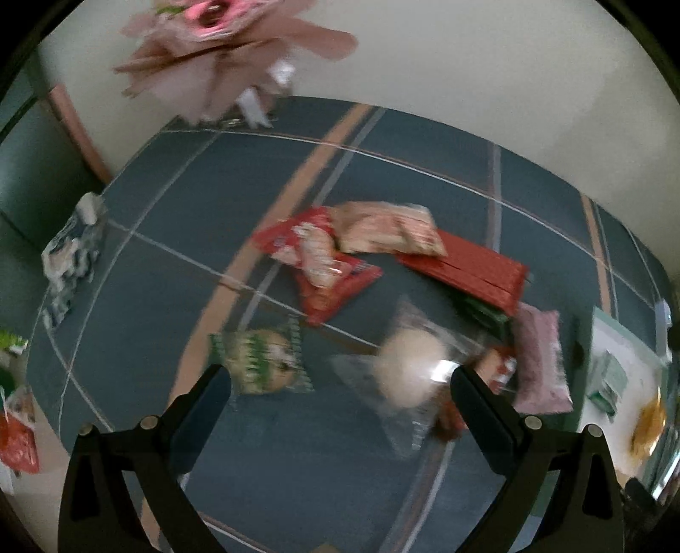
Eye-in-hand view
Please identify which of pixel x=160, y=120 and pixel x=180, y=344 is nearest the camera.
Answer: pixel x=180, y=344
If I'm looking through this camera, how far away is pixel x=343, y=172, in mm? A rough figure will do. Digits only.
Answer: 294
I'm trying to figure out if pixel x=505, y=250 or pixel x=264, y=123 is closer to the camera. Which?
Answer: pixel x=505, y=250
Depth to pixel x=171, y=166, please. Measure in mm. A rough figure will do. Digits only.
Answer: 329
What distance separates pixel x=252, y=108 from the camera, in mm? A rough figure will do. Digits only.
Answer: 292
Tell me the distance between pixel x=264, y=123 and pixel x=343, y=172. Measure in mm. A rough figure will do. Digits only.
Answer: 160
